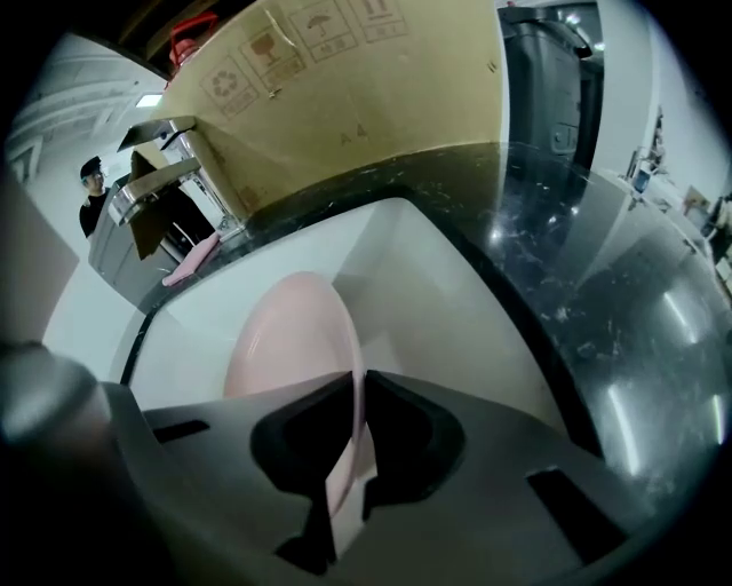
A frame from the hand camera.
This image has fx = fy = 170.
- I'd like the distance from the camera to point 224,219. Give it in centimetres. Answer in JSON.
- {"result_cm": 17.6}
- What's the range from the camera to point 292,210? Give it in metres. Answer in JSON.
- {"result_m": 0.182}
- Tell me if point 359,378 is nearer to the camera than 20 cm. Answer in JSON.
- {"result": true}
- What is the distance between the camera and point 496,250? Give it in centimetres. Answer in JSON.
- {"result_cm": 7.0}
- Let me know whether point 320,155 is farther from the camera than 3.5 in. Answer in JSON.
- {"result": true}
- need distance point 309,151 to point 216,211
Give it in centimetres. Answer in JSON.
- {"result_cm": 14.1}
